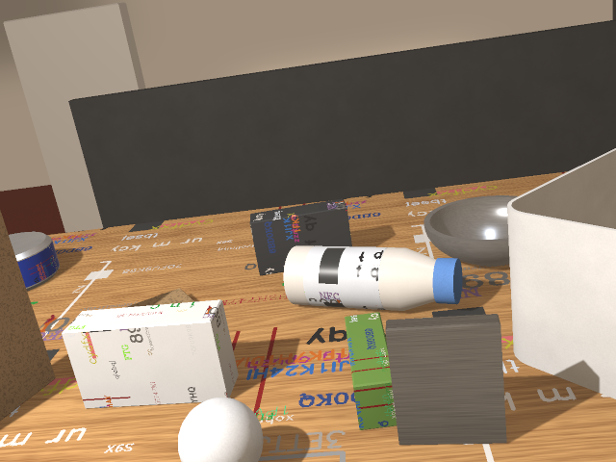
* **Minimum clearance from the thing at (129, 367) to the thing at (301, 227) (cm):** 14.6
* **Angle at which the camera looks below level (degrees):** 20
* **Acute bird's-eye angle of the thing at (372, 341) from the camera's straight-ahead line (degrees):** 3
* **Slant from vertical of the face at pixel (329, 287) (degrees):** 6
